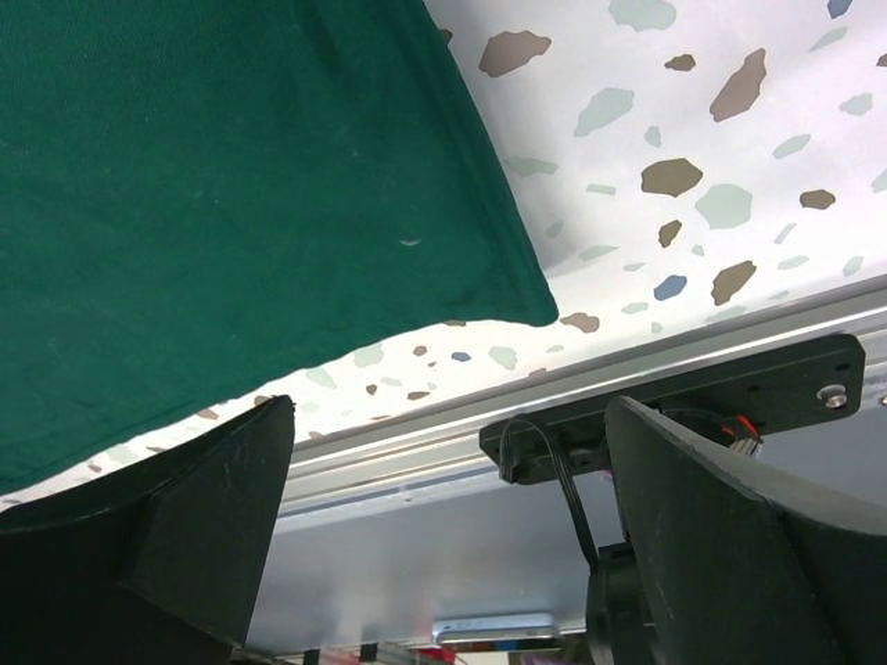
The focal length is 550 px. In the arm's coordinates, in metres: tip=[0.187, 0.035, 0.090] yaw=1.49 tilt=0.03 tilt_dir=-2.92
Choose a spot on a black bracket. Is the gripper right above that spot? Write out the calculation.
Black bracket: pixel (774, 387)
Where the gripper would land: (453, 230)
Error right in the picture ≈ 0.167 m
Error up in the picture ≈ -0.104 m
Picture right, in the arm's axes = (cos(yaw), sin(yaw)) = (cos(1.49), sin(1.49)) = (0.081, 0.997)
Picture up, in the arm's axes = (-sin(yaw), cos(yaw)) = (-0.997, 0.081)
Move = error right * picture right + error up * picture up = 0.167 * (0.081, 0.997) + (-0.104) * (-0.997, 0.081) = (0.117, 0.158) m
Target = tip + move = (0.187, 0.035) + (0.117, 0.158) = (0.304, 0.193) m
Length of the move = sqrt(0.117^2 + 0.158^2) = 0.197 m
Lined up (within 0.02 m)? 0.197 >= 0.02, so no
